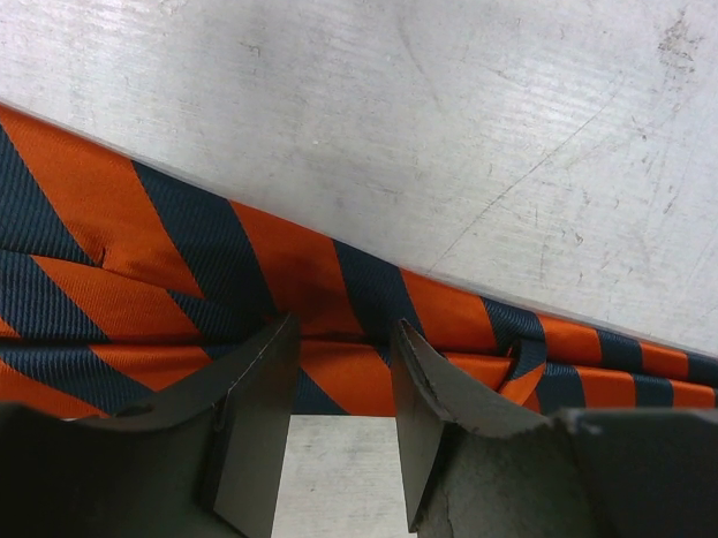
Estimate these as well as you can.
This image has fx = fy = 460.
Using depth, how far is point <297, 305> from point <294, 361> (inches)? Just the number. 0.7
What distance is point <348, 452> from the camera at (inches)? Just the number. 7.4
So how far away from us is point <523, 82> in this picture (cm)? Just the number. 13.6
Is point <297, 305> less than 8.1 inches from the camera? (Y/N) Y
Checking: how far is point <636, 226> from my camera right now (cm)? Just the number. 17.1
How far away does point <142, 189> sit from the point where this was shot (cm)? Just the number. 12.2
